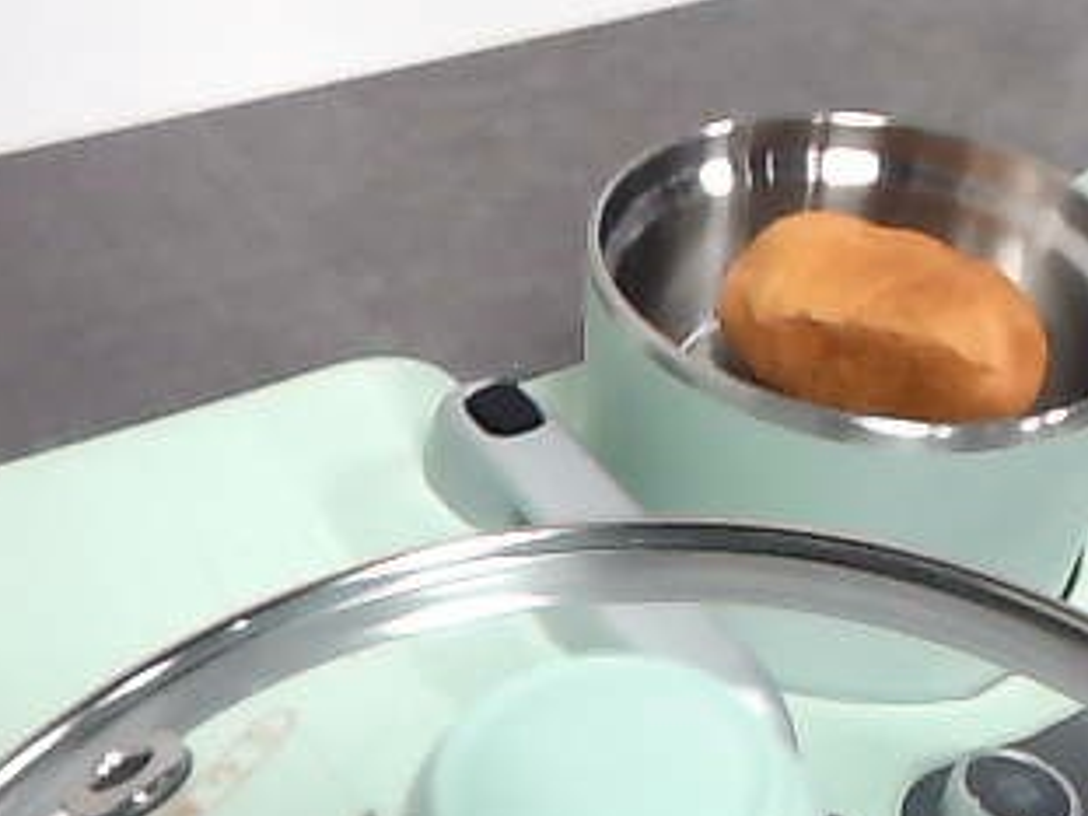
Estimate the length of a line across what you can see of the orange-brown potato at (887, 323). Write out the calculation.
True size ≈ 8.9 cm
Endpoints: (723, 284), (1047, 361)
Size in the image = √((1047 − 723)² + (361 − 284)²) = 333 px
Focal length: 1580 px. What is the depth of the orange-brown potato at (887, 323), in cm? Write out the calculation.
Depth = focal length × true size ÷ size in the image = 1580 × 8.9 ÷ 333 = 42.2 cm
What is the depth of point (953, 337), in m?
0.416
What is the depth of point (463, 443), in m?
0.398
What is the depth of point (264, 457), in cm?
43.3
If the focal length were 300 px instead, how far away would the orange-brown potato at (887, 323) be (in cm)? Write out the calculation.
Depth = focal length × true size ÷ size in the image = 300 × 8.9 ÷ 333 = 8.0 cm
